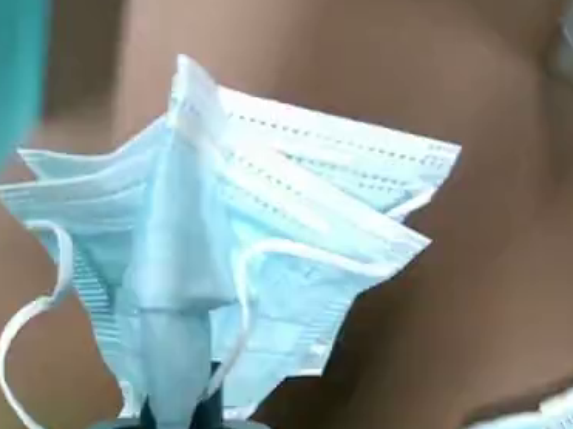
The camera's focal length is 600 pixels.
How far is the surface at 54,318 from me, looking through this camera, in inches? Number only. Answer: 15.4
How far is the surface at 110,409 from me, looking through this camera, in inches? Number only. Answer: 16.9
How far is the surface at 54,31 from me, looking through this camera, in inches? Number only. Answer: 11.9
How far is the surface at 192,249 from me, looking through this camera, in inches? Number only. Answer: 5.1
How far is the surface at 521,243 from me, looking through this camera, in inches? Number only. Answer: 14.1
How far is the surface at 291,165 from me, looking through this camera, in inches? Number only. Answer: 5.6
